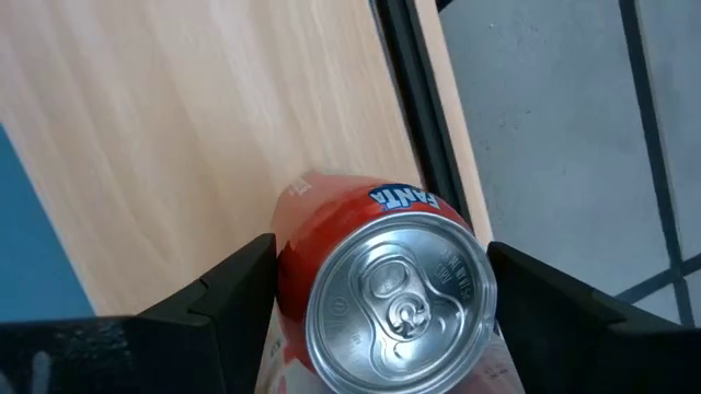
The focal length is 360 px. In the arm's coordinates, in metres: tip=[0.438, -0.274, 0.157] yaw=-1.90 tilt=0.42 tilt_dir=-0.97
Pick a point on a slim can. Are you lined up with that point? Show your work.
Slim can: at (388, 284)
Going straight down, the gripper lands at: (388, 259)
Gap right in the picture ≈ -0.007 m
Gap up in the picture ≈ -0.002 m
Picture right, in the arm's axes = (cos(yaw), sin(yaw)) = (cos(-1.90), sin(-1.90)) = (-0.323, -0.946)
Picture up, in the arm's axes = (-sin(yaw), cos(yaw)) = (0.946, -0.323)
Move = gap right · picture right + gap up · picture up = -0.007 · (-0.323, -0.946) + (-0.002) · (0.946, -0.323) = (0.000, 0.007) m
Goal = tip + move = (0.438, -0.274) + (0.000, 0.007) = (0.438, -0.267) m
Distance to move = √(0.000² + 0.007²) = 0.007 m
Lined up (within 0.02 m)? 0.007 < 0.02, so yes
